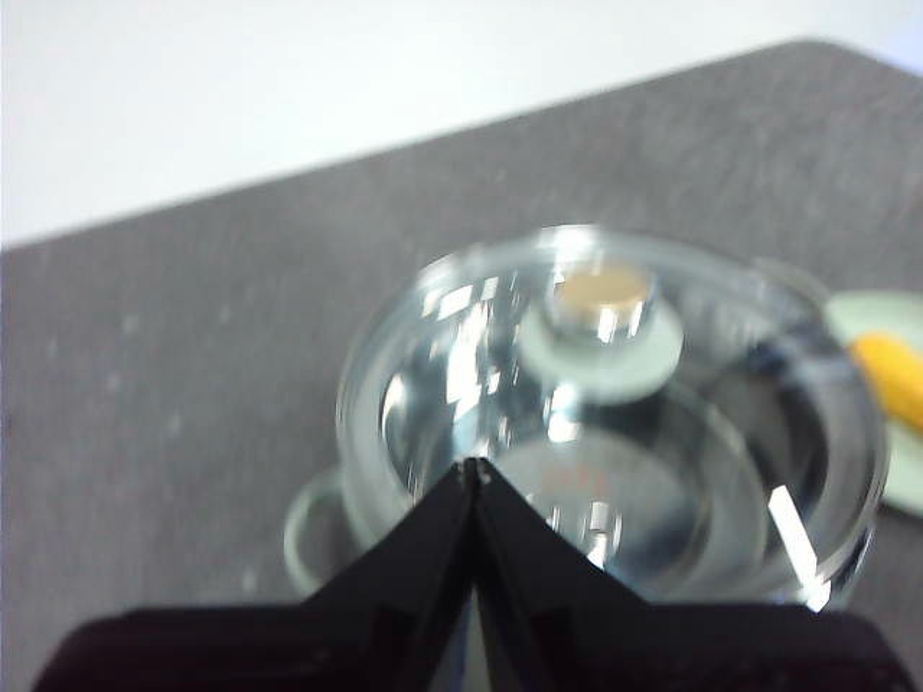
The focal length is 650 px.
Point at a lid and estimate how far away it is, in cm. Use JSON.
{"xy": [723, 469], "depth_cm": 38.8}
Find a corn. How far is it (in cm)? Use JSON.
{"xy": [889, 361], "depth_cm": 44.3}
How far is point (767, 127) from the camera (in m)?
0.76
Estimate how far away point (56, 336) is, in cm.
58.7
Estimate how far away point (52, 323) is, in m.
0.60
